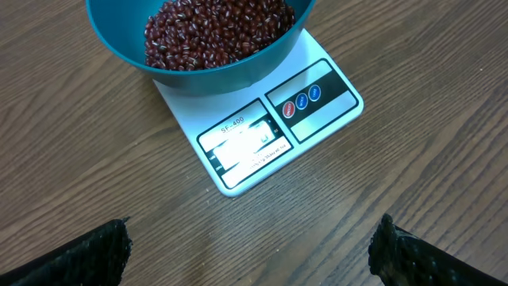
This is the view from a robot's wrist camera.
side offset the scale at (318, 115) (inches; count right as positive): 2.3
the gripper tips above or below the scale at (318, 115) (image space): below
